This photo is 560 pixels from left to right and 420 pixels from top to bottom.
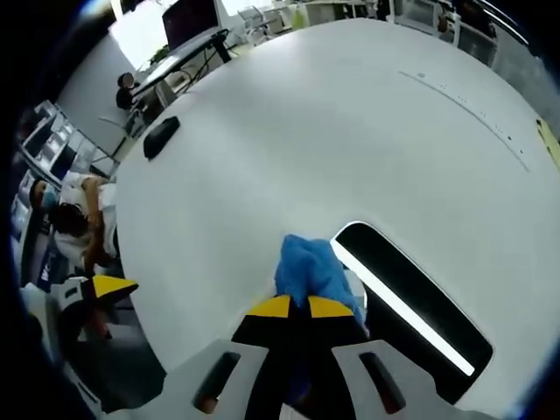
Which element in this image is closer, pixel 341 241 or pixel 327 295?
pixel 327 295

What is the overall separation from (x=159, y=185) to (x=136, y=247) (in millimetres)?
105

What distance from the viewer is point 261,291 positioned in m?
0.146

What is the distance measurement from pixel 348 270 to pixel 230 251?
0.353 feet

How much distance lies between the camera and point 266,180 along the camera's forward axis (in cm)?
18.5

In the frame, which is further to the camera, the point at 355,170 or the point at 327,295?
the point at 355,170

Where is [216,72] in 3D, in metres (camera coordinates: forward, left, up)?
(0.378, 0.216, 0.405)

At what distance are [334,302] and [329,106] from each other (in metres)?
0.222

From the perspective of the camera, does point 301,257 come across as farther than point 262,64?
No

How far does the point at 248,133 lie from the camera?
221mm

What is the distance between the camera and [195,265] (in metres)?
0.170

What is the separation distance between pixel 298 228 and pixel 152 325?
0.759 feet

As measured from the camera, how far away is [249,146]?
0.689 ft

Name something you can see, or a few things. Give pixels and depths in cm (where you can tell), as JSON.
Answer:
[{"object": "cloth", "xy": [308, 269], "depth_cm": 11.5}, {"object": "mouse", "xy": [163, 137], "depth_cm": 27.0}, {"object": "mirror", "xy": [410, 297]}]

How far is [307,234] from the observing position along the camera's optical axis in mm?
155

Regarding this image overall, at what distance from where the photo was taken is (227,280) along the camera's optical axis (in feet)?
0.514

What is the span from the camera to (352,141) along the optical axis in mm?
179

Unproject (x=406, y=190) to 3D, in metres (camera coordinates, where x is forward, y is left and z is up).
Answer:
(0.146, -0.106, 0.022)
